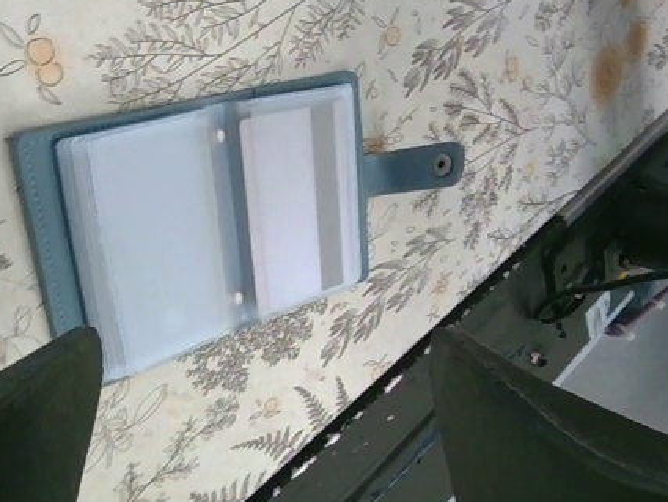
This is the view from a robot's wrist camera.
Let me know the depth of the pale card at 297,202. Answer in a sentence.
From where the picture was taken, the pale card at 297,202 is about 29.7cm away.
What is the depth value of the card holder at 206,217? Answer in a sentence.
The z-distance from the camera to the card holder at 206,217 is 26.7cm.
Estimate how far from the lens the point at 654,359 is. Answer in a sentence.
The depth of the point at 654,359 is 63.0cm.
